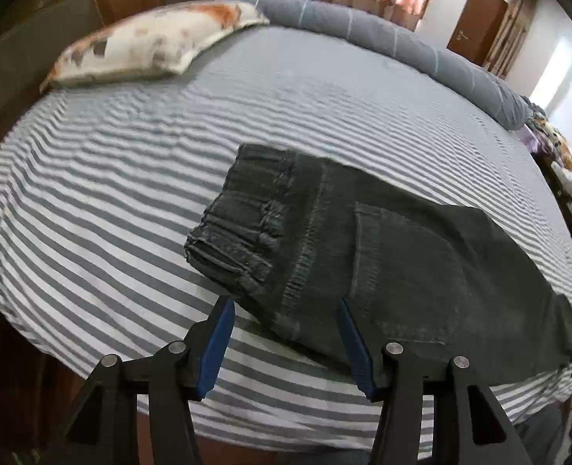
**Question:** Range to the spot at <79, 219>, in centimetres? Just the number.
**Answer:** 17.8

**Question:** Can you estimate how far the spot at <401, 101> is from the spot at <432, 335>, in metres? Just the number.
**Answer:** 0.465

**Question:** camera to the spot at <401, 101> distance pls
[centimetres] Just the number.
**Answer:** 41.9

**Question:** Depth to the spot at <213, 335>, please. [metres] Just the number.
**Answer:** 0.082

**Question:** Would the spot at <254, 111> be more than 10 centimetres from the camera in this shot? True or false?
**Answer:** true

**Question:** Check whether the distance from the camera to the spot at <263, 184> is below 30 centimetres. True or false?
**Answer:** true

